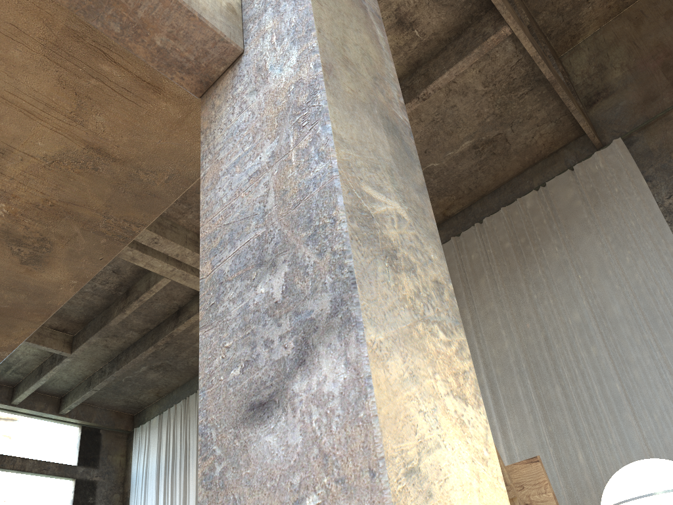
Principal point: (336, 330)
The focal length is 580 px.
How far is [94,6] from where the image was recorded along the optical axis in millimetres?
2313

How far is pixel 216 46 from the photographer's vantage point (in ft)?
8.25

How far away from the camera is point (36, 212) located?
3946 millimetres

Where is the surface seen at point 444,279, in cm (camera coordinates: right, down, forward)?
(39, -18, 210)

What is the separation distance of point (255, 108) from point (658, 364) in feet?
28.2

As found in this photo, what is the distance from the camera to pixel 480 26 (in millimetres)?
8898

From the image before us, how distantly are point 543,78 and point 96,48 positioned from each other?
9.05 metres

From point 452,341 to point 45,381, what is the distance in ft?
54.6

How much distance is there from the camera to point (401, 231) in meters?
2.00

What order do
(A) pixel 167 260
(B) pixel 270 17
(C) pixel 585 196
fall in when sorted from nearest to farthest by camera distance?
(B) pixel 270 17 < (C) pixel 585 196 < (A) pixel 167 260

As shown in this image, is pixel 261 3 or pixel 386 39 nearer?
pixel 261 3

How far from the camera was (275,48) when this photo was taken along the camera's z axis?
93.0 inches

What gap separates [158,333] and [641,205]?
37.6 ft

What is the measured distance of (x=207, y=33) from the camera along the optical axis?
2.46 metres

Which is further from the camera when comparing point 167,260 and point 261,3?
point 167,260

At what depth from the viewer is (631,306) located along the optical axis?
31.0ft

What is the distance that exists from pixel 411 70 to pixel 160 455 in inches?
526

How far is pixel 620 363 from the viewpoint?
9.30 m

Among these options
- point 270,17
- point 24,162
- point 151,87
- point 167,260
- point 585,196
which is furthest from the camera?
point 167,260

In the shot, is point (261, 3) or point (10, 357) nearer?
point (261, 3)

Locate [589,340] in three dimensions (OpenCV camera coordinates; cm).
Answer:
(429, 17, 978)

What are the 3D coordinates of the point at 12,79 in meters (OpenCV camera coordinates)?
(-1.74, -1.35, 3.10)

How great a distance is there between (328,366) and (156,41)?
177 centimetres
